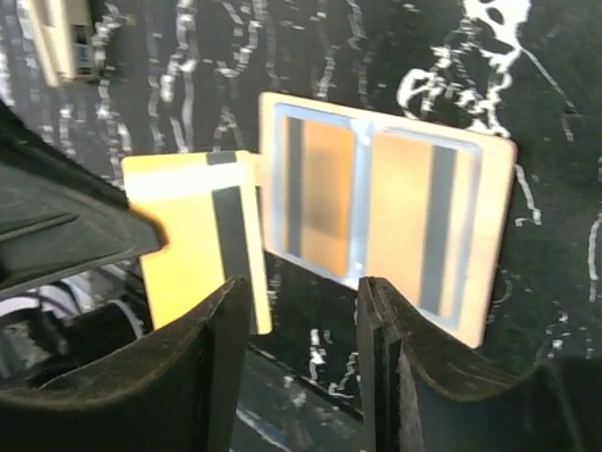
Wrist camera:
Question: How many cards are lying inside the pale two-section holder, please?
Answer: Two cards.

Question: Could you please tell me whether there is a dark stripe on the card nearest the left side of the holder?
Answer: Yes, that card has a dark stripe running along it.

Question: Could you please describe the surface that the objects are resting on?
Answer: They are on a black surface with white, marble-like veining.

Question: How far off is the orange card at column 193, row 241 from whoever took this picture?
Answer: Approximately 22.1 centimeters.

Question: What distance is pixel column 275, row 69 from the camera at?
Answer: Approximately 30.6 centimeters.

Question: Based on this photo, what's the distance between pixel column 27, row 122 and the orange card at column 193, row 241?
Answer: Approximately 49.6 centimeters.

